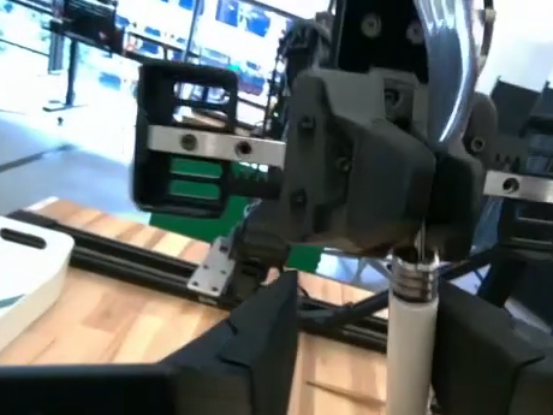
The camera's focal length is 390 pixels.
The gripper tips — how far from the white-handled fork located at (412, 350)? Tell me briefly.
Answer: About 2.6 centimetres straight-line.
